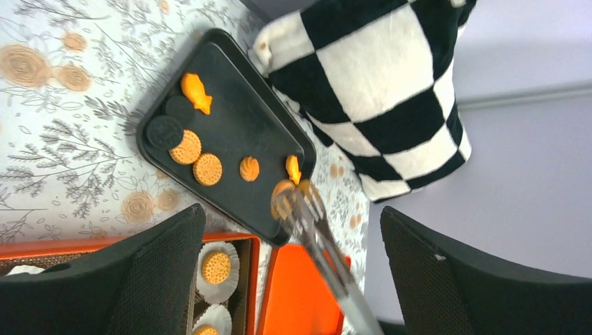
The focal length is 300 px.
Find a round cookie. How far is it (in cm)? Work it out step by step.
Position in the image: (186, 153)
Endpoints: (178, 163), (196, 136)
Size in the image = √((196 − 178)² + (163 − 136)²) = 32 px
Actual size ≈ 4.7 cm
Distance from the camera = focal length × actual size ÷ size in the image = 300 × 4.7 ÷ 32 = 44.1 cm
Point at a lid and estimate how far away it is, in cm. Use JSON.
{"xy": [301, 310], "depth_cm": 65.0}
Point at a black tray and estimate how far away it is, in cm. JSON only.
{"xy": [249, 127], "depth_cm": 53.1}
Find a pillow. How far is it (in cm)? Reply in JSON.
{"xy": [354, 58], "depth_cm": 47.3}
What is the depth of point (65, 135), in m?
0.314
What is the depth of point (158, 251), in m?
0.097
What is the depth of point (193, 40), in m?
0.441
